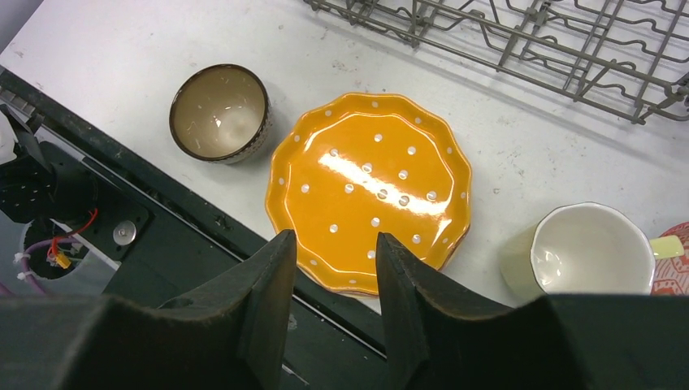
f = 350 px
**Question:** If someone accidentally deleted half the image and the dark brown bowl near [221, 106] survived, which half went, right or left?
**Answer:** right

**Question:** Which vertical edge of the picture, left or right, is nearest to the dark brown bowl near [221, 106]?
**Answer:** left

